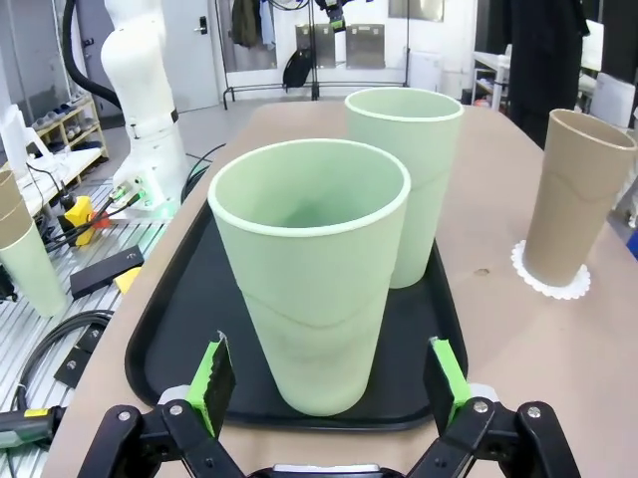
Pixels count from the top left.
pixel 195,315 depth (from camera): 0.303m
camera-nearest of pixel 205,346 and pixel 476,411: Pixel 476,411
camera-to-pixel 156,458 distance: 0.090m
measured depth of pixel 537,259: 0.310m
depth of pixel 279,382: 0.220m
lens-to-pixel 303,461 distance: 0.203m
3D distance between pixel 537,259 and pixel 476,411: 0.279m
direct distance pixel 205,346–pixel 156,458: 0.192m
